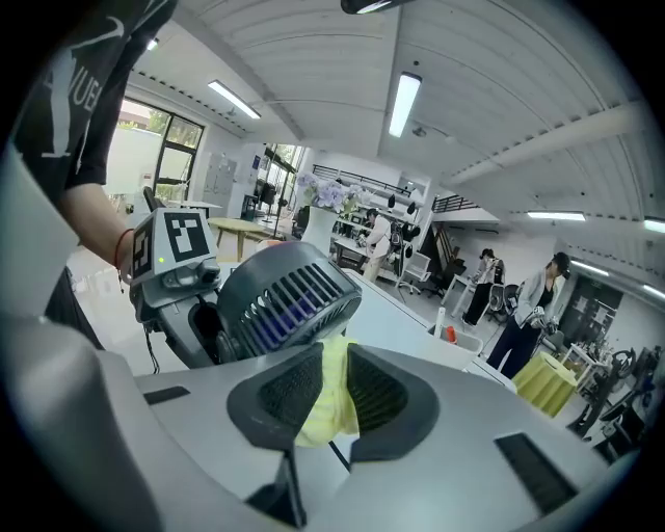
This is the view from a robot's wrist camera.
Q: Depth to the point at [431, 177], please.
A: 2.95 m.
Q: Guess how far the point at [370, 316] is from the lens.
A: 0.44 m.
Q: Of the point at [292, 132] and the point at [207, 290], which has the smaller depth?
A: The point at [207, 290].
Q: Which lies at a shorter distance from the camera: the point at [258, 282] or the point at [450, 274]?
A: The point at [258, 282].
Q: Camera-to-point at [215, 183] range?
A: 3.11 m.
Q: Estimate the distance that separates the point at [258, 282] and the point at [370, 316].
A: 0.40 m.
